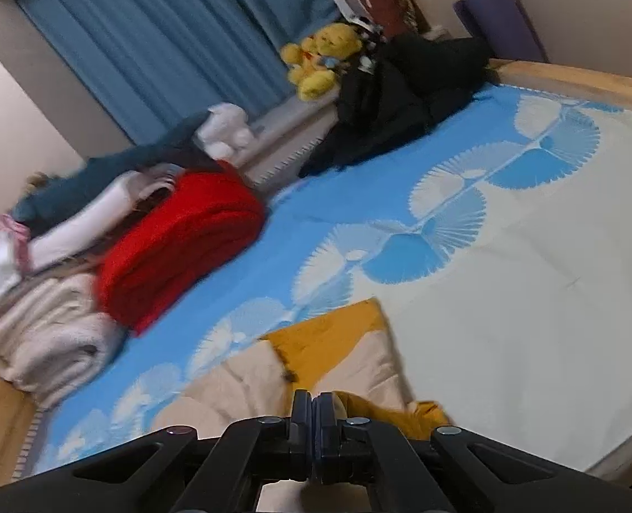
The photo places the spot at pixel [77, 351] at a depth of 123cm.
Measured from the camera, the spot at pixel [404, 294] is 64cm away.
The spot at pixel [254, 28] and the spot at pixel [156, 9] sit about 56cm from each other.
